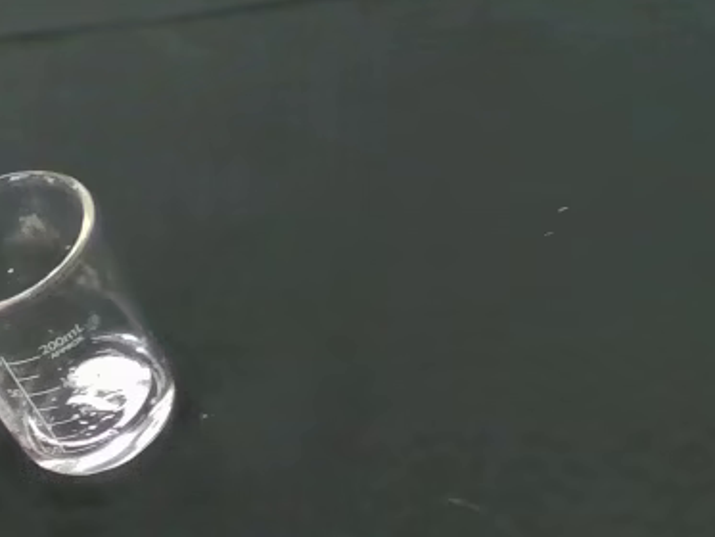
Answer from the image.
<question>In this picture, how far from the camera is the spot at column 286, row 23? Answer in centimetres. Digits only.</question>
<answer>60.8</answer>
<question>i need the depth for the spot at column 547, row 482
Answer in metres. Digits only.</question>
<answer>0.393</answer>
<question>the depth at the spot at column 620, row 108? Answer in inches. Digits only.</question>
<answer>20.2</answer>
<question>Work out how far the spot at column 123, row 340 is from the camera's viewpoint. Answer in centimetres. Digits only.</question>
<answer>41.2</answer>
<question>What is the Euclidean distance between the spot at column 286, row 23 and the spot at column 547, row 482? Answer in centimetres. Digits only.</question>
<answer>30.9</answer>
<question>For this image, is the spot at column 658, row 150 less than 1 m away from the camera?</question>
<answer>yep</answer>
